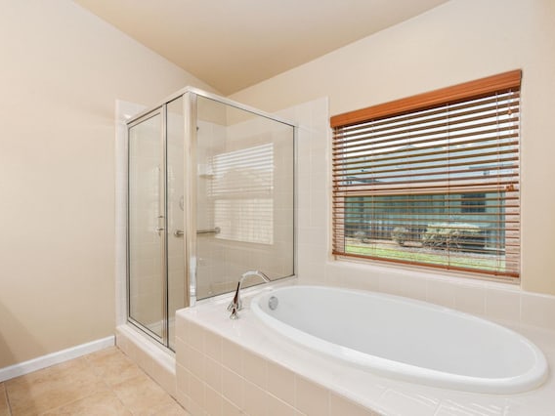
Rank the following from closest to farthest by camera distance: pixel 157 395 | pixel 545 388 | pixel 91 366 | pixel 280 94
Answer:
pixel 545 388 → pixel 157 395 → pixel 91 366 → pixel 280 94

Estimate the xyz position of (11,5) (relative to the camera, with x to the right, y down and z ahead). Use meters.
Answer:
(-1.83, -1.39, 2.08)

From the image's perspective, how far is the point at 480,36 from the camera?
5.70 ft

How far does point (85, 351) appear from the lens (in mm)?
2419

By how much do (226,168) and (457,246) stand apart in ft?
5.36

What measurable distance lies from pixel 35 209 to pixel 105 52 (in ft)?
4.53

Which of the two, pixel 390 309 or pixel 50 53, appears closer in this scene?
pixel 390 309

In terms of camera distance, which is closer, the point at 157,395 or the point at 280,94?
the point at 157,395

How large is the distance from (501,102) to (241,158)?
5.58ft

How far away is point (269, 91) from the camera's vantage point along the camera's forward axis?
293 cm

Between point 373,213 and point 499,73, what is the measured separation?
110cm

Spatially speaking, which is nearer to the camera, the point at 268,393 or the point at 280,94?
the point at 268,393

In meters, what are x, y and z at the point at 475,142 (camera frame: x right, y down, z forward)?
(1.17, -0.39, 1.80)

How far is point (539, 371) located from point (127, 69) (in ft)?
10.7

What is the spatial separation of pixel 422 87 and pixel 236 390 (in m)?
2.05

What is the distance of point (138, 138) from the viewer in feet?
8.23

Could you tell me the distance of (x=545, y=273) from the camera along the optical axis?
1559mm

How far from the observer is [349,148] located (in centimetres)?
238

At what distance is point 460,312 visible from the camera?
67.8 inches

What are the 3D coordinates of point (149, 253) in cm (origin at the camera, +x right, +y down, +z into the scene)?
(-99, 35, 236)

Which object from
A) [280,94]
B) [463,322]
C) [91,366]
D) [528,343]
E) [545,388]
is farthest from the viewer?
[280,94]

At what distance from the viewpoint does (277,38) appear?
2.38 meters

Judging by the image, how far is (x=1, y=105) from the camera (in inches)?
80.8
